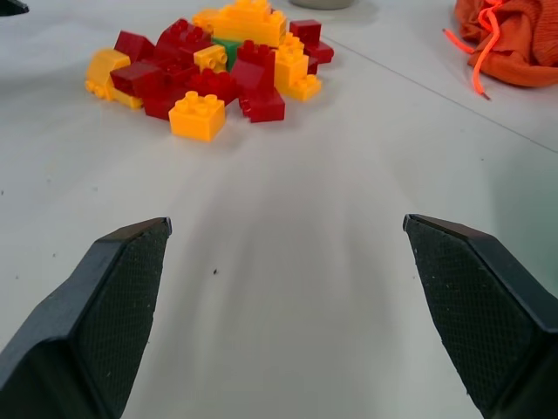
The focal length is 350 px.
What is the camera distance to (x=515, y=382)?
60 mm

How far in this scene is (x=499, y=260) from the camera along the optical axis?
6.9cm

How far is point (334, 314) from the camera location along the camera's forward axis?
160mm

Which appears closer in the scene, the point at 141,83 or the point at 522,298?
the point at 522,298

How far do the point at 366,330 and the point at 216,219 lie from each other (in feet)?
0.331

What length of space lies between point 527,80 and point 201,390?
400mm

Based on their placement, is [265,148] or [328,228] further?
[265,148]

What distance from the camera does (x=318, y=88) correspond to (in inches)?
12.51

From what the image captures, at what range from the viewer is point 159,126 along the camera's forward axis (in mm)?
269

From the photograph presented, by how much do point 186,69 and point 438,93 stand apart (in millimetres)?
238

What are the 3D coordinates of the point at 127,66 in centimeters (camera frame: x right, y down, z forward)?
(-11.7, -11.1, 27.1)

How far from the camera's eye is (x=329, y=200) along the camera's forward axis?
0.216 m

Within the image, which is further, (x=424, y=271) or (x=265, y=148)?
(x=265, y=148)

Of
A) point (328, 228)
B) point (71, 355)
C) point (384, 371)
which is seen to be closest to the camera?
point (71, 355)

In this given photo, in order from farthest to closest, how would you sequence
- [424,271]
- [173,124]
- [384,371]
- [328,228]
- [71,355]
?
[173,124] > [328,228] > [384,371] > [424,271] > [71,355]

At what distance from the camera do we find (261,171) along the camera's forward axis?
0.235 m

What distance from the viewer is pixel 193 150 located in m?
0.250

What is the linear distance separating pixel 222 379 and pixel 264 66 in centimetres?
24.1

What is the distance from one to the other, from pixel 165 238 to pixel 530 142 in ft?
0.985

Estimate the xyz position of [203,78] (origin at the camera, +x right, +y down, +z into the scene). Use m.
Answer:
(-0.058, -0.104, 0.279)

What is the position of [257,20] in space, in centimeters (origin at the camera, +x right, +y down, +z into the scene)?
(-1.6, -16.5, 30.4)

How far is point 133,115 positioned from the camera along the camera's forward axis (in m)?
0.278
